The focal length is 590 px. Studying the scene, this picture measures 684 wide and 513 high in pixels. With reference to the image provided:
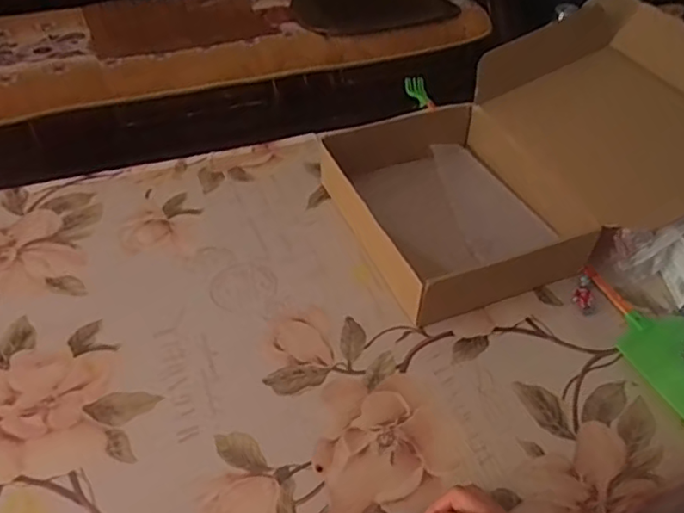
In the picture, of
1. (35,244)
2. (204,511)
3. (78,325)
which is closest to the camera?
(204,511)

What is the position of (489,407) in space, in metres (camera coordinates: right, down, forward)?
(0.168, 0.172, 0.651)

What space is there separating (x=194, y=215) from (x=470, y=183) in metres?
0.414

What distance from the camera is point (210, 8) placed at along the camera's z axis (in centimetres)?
168.0

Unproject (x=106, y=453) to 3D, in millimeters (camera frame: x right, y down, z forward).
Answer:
(-242, 203, 598)

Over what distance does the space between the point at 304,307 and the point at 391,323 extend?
11.4 centimetres

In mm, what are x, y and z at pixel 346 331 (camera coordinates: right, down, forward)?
(6, 95, 724)

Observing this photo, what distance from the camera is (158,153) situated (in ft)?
4.354

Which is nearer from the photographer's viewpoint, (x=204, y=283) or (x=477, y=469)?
(x=477, y=469)

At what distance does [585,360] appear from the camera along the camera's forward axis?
0.697 meters

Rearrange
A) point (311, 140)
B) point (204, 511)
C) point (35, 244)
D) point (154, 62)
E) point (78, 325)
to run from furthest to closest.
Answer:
point (154, 62), point (311, 140), point (35, 244), point (78, 325), point (204, 511)

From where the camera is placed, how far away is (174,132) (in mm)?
1355

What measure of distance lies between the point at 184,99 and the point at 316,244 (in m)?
0.703

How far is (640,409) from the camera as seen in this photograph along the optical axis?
648 millimetres

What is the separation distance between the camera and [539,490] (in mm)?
578

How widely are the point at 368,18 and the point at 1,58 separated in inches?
35.92

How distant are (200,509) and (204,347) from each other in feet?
0.656

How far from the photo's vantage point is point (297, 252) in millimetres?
827

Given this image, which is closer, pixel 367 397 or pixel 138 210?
pixel 367 397

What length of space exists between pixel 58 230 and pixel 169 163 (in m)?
0.200

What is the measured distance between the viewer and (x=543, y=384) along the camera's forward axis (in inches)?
26.42

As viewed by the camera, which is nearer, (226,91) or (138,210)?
(138,210)

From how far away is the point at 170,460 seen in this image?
0.595 m
